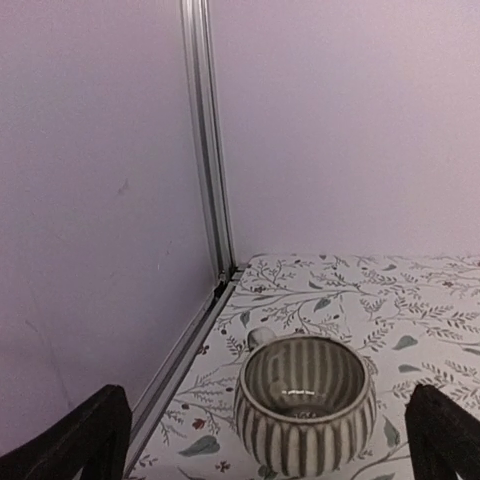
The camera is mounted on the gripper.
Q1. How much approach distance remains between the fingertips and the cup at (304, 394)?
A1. 4.6in.

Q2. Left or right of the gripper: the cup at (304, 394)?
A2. I'd say right.

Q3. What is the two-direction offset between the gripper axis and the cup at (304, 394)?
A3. Move the gripper 1.2in right and 5.6in down.

